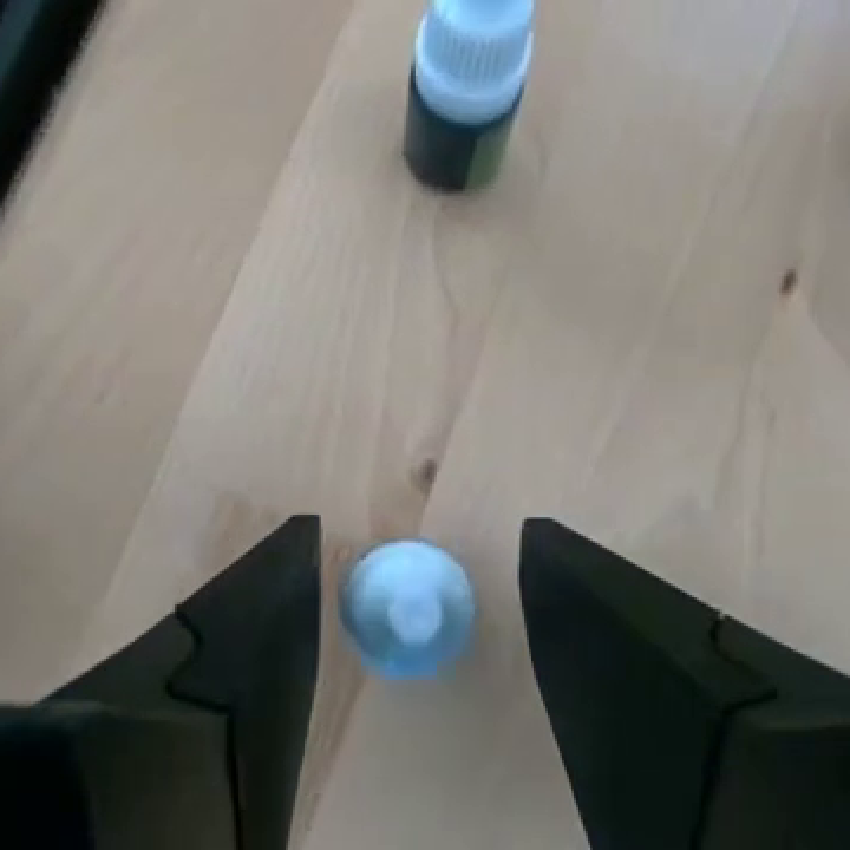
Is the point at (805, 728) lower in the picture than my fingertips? Yes.
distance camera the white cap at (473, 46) About 0.109 metres.
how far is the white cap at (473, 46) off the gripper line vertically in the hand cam The white cap at (473, 46) is 0.068 metres up.
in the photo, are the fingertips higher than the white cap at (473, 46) No.
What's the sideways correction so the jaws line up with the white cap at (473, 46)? Just about 0.006 metres right.
